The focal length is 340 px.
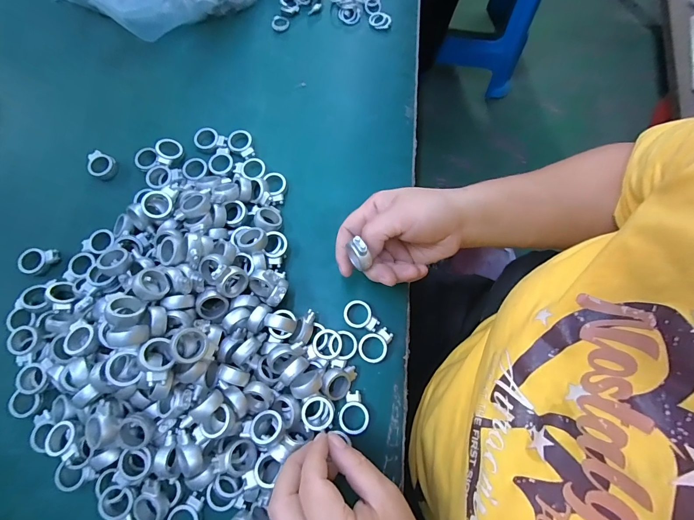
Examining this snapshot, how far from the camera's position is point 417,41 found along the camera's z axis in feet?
1.345

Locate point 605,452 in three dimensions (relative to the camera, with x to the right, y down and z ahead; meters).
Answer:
(0.114, 0.085, 0.150)

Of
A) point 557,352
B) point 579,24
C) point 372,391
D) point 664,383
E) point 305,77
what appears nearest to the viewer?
point 664,383

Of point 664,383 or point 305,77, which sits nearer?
point 664,383

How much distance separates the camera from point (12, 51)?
1.495 ft

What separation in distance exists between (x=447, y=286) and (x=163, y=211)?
352 millimetres

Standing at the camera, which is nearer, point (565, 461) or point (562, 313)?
point (565, 461)

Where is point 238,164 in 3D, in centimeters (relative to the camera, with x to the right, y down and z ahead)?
(-11.5, -10.1, 36.1)

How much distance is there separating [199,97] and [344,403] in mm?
358

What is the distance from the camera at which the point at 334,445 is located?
0.812 feet

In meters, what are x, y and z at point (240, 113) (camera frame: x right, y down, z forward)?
(-0.118, -0.163, 0.379)

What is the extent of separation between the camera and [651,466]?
13.4 centimetres

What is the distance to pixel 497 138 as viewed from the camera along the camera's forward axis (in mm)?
1169

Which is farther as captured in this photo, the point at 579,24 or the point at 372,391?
the point at 579,24

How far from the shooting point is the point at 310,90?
39.8 centimetres

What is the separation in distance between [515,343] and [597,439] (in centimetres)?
6.3

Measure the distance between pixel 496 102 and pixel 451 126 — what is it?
20.1cm

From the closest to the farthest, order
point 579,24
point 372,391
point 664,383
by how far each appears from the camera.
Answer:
point 664,383 < point 372,391 < point 579,24

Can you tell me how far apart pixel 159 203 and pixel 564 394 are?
0.344m

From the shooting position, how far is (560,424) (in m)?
0.174

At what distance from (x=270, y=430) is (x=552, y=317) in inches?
9.12

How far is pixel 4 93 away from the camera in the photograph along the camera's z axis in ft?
1.415

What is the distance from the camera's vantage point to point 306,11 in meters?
0.422
